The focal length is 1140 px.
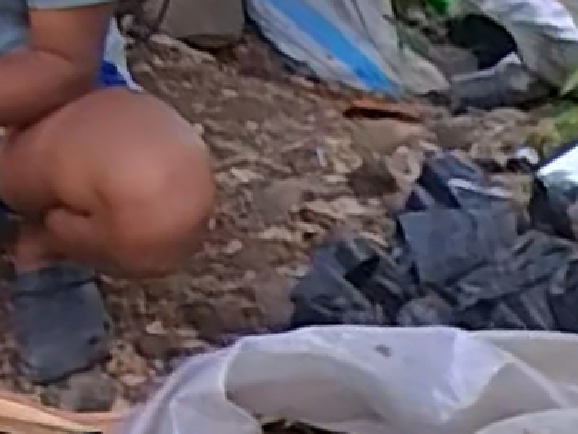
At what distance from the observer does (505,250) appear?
1251 mm

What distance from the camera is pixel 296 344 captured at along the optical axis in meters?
0.735

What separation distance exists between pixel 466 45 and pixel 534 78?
0.165 m

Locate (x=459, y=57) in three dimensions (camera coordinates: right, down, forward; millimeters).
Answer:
(373, -352, 2567)

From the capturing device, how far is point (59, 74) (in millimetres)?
1159

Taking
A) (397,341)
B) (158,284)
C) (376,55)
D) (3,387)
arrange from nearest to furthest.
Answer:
1. (397,341)
2. (3,387)
3. (158,284)
4. (376,55)

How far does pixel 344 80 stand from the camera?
235.2cm

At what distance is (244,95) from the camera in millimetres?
2023

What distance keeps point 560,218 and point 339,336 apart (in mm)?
598

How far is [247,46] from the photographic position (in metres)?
2.289

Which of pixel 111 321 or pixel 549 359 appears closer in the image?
pixel 549 359

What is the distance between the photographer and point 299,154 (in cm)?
174.0

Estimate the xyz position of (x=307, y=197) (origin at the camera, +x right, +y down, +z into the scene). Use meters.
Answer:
(0.025, -0.027, 1.580)

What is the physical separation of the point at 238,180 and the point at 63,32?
528 mm

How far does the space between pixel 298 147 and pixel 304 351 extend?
1062 millimetres

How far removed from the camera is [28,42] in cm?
119.6

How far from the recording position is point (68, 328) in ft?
4.105

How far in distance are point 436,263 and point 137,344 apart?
0.342 meters

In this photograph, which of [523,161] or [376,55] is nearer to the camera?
[523,161]

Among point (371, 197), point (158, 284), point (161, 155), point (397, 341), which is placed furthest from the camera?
point (371, 197)

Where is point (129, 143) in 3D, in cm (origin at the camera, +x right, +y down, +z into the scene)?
(-13.8, -6.4, 98.5)

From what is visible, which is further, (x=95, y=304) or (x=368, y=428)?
(x=95, y=304)

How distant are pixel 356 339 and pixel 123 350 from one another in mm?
565
